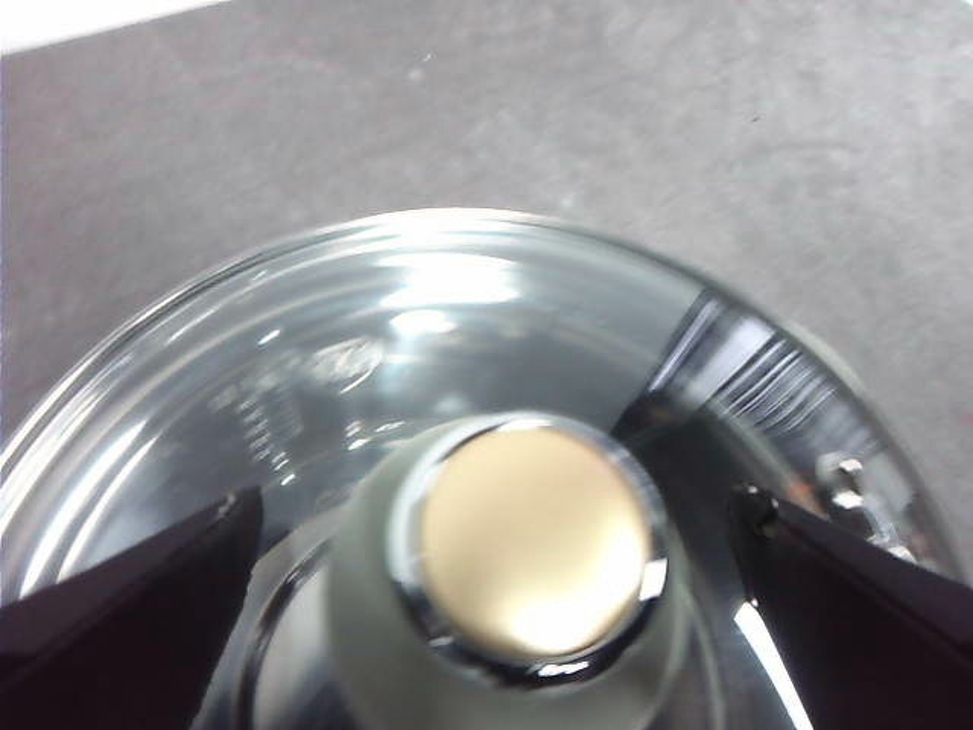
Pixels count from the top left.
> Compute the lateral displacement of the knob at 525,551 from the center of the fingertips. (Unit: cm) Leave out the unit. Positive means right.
+0.5
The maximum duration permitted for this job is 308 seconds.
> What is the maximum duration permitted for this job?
308 seconds.
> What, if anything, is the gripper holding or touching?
The dark fingers are positioned on either side of a round-topped knob, but it is not clear whether they are touching it.
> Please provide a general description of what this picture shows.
The picture shows a close view of a shiny, round, lid-like metallic object with a gold-topped knob, resting on a grey surface between two dark gripper fingers.
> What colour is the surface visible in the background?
The background surface is grey.
